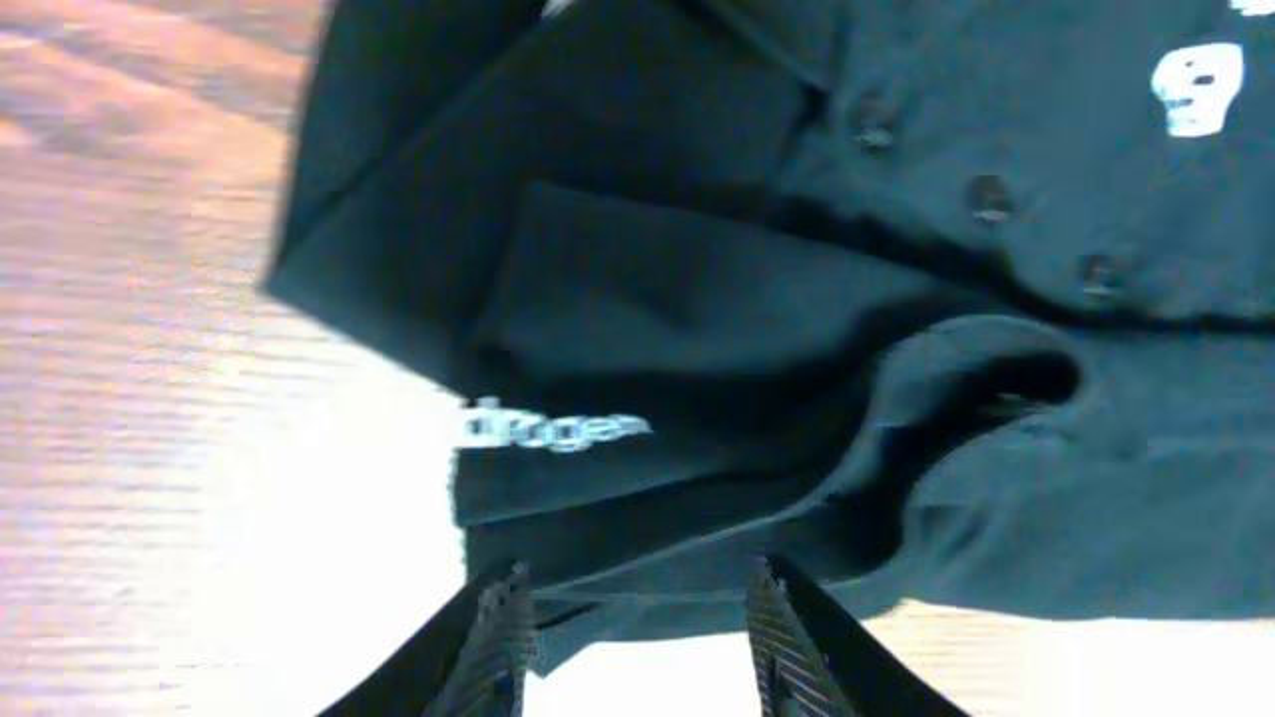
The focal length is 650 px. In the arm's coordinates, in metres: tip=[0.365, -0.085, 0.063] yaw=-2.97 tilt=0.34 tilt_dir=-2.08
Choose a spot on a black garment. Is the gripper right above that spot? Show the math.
Black garment: pixel (945, 287)
Spot straight below the gripper: (602, 503)
Gap right in the image ≈ 0.080 m
Gap up in the image ≈ 0.040 m
Image right, in the arm's axes = (cos(yaw), sin(yaw)) = (cos(-2.97), sin(-2.97)) = (-0.985, -0.171)
Image up, in the arm's axes = (-sin(yaw), cos(yaw)) = (0.171, -0.985)
Move = gap right · image right + gap up · image up = 0.080 · (-0.985, -0.171) + 0.040 · (0.171, -0.985) = (-0.072, -0.053) m
New position = tip + move = (0.365, -0.085) + (-0.072, -0.053) = (0.293, -0.138) m
Length of the move = √((-0.072)² + (-0.053)²) = 0.089 m
Lined up (within 0.02 m)? 0.089 ≥ 0.02, so no
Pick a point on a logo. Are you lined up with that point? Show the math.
Logo: pixel (499, 427)
Spot straight below the gripper: (602, 503)
Gap right in the image ≈ -0.020 m
Gap up in the image ≈ 0.016 m
Image right, in the arm's axes = (cos(yaw), sin(yaw)) = (cos(-2.97), sin(-2.97)) = (-0.985, -0.171)
Image up, in the arm's axes = (-sin(yaw), cos(yaw)) = (0.171, -0.985)
Move = gap right · image right + gap up · image up = -0.020 · (-0.985, -0.171) + 0.016 · (0.171, -0.985) = (0.022, -0.012) m
New position = tip + move = (0.365, -0.085) + (0.022, -0.012) = (0.387, -0.097) m
Length of the move = √(0.022² + (-0.012)²) = 0.025 m
Lined up (within 0.02 m)? 0.025 ≥ 0.02, so no
